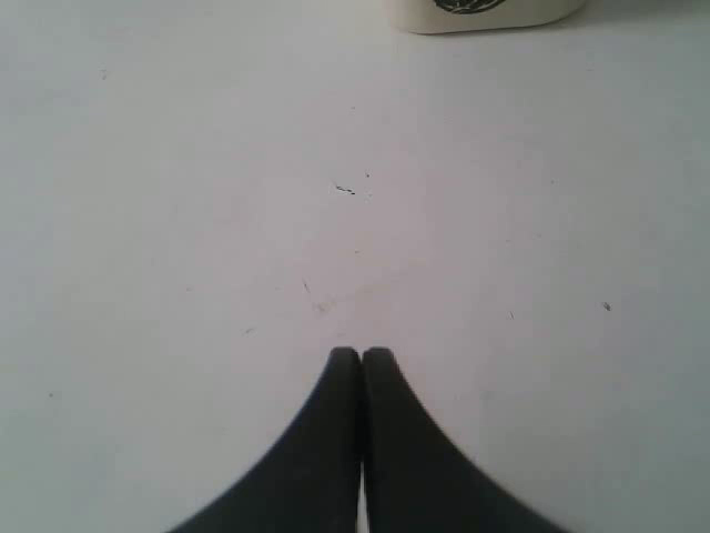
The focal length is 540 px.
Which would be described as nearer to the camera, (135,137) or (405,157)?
(405,157)

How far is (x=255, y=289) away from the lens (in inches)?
10.73

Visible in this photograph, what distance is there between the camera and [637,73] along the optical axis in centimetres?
34.3

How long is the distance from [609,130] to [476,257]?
12.1 centimetres

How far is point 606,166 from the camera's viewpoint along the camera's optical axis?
0.969ft

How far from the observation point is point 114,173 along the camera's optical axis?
1.151 ft

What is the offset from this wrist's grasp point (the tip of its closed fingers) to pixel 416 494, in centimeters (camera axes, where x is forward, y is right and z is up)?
(-5.3, 0.6, 0.1)

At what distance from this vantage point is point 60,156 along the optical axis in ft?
1.220

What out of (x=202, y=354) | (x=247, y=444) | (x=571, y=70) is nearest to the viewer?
(x=247, y=444)

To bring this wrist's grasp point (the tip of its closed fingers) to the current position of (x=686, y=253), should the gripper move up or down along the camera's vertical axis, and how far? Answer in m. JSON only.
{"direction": "up", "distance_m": 0.026}

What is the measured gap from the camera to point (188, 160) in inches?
13.78

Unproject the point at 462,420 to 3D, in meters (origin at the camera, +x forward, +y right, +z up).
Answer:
(0.215, 0.043, -0.070)

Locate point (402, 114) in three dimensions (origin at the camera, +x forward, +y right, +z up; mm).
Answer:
(350, 31, 81)

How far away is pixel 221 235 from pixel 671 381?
8.73 inches

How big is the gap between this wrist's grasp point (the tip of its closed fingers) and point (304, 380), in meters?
0.121

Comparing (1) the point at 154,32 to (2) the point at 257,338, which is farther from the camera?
(1) the point at 154,32

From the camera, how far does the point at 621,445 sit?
0.200m

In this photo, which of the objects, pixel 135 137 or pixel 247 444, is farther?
pixel 135 137

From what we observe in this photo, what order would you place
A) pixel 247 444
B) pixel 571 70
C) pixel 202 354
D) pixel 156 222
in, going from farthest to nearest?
pixel 571 70
pixel 156 222
pixel 202 354
pixel 247 444

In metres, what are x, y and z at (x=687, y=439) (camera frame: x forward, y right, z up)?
(0.199, 0.121, -0.071)

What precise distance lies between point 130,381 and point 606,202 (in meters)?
0.245

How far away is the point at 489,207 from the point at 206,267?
152mm

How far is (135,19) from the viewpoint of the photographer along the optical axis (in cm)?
49.7

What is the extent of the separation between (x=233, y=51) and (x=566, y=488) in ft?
1.243

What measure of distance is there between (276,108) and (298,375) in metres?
0.205

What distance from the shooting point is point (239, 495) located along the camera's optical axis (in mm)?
66

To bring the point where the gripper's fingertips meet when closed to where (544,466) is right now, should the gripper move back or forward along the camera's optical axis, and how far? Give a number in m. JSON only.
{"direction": "forward", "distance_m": 0.080}
